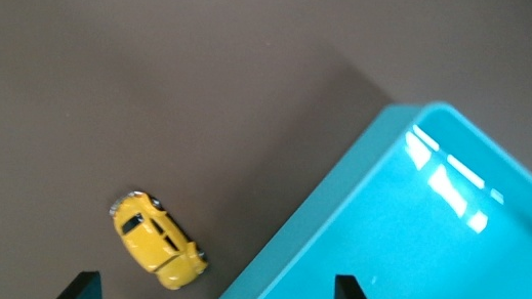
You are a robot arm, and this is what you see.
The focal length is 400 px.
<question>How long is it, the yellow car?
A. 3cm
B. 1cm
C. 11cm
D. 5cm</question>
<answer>C.</answer>
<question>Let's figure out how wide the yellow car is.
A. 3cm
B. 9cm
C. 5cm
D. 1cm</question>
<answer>C.</answer>
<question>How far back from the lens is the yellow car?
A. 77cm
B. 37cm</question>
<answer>B.</answer>
